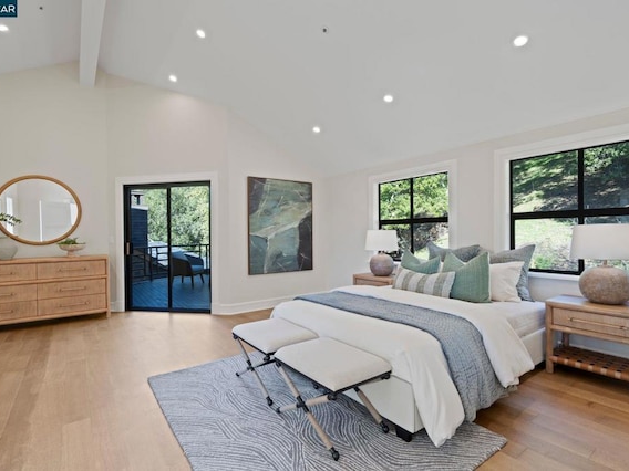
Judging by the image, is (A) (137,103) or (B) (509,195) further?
(A) (137,103)

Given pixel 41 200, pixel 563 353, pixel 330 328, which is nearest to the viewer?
pixel 330 328

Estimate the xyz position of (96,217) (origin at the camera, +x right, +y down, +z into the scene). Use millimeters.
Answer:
(-3251, -274, 4889)

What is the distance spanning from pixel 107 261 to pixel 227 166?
7.06 ft

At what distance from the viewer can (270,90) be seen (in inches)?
166

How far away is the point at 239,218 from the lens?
500cm

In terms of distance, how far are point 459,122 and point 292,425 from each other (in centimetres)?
334

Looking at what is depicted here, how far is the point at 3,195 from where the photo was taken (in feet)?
14.1

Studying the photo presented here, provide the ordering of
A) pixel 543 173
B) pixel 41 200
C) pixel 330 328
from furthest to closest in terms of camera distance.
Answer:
1. pixel 41 200
2. pixel 543 173
3. pixel 330 328

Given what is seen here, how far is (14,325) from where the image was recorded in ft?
13.9

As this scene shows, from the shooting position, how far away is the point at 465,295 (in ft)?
9.80

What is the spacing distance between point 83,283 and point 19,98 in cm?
264

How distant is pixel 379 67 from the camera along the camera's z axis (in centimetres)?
331

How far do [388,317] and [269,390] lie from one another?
1068 millimetres

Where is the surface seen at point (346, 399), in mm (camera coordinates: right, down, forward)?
(223, 1180, 2421)

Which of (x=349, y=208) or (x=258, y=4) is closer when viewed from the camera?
(x=258, y=4)

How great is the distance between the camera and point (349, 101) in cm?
393

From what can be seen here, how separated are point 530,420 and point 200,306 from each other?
429 centimetres

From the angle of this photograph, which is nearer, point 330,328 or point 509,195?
point 330,328

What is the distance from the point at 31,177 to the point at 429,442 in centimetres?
555

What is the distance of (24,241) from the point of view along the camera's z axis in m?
4.40

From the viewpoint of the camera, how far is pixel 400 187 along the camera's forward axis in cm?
494

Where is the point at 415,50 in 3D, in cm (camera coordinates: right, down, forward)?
(89, -163, 298)
